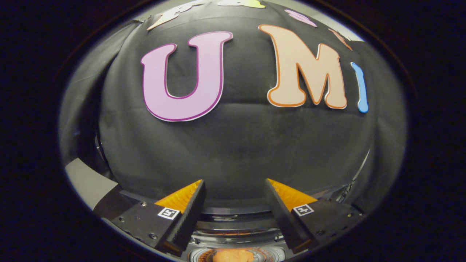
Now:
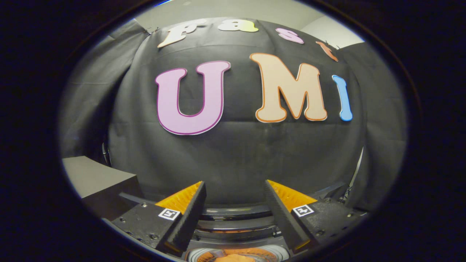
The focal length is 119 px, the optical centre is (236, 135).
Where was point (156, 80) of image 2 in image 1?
[142, 60]
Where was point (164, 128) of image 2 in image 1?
[152, 115]
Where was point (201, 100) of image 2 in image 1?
[194, 77]
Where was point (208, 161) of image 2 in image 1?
[206, 152]
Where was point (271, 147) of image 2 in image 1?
[283, 137]
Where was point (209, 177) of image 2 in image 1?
[208, 171]
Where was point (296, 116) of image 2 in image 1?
[316, 101]
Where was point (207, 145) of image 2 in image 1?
[203, 134]
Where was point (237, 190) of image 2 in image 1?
[240, 185]
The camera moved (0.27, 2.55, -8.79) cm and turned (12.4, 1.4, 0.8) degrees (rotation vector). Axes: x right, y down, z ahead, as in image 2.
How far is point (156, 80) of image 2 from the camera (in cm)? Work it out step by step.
Match in image 1: (142, 60)
Lens distortion: too large to triangulate
Estimated depth ~ 35.9 cm
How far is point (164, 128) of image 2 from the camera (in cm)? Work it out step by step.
Match in image 1: (152, 115)
Lens distortion: too large to triangulate
Estimated depth ~ 38.1 cm
